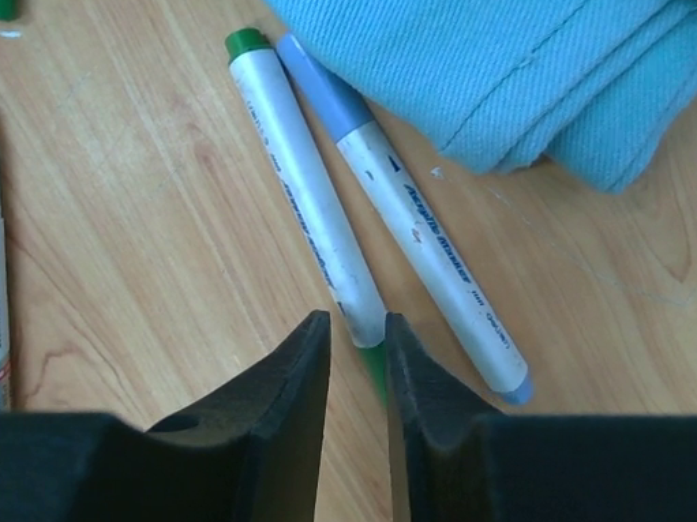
From the camera's point of view, which is nearer: the spot at x=269, y=417 or the spot at x=416, y=120? Format: JSON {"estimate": "spot at x=269, y=417"}
From the camera's point of view, which is nearer: the spot at x=595, y=371 or the spot at x=491, y=161? Format: JSON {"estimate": "spot at x=491, y=161"}
From the camera's point of view, which is nearer: the spot at x=547, y=60 or the spot at x=662, y=176? Format: JSON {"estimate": "spot at x=547, y=60"}
How far back from the lens is the spot at x=308, y=498? Give it in centimeters. Format: JSON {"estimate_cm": 11.0}
What distance separates the spot at x=595, y=371 from the spot at x=269, y=417? Give it in centimeters. Format: JSON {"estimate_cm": 12.1}
Estimate the real-world distance between the spot at x=308, y=498 and the spot at x=547, y=60. Give it in centimeters. Format: JSON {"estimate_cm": 10.7}
